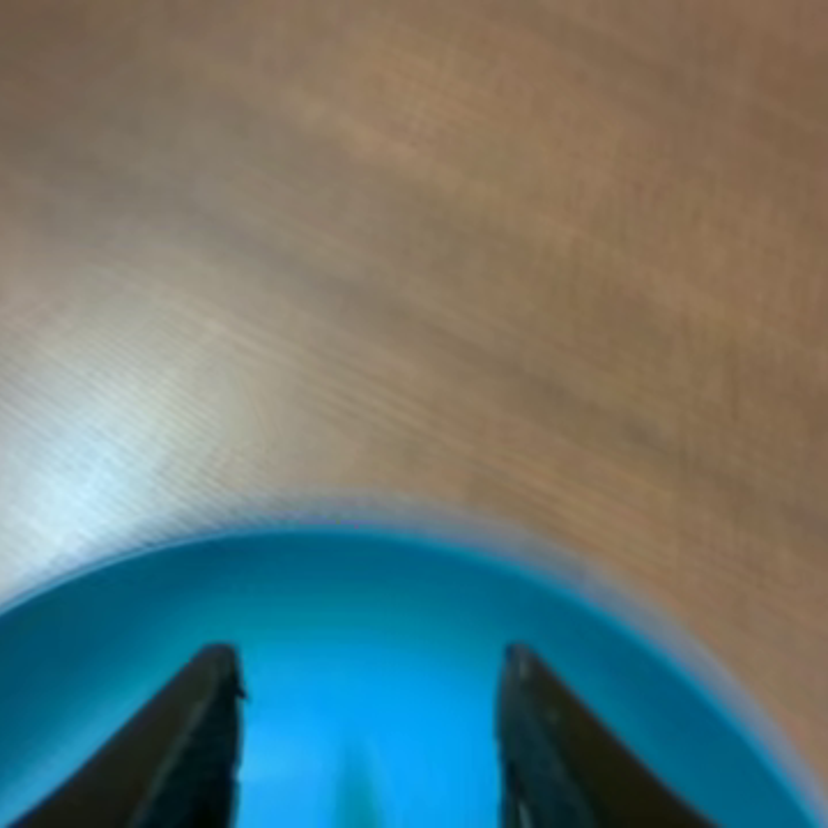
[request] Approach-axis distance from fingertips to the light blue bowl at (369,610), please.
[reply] Approximately 0.064 metres.
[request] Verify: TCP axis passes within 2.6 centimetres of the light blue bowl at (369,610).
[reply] no
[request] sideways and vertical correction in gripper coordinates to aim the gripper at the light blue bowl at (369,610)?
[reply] Left by 0.001 metres, down by 0.043 metres.
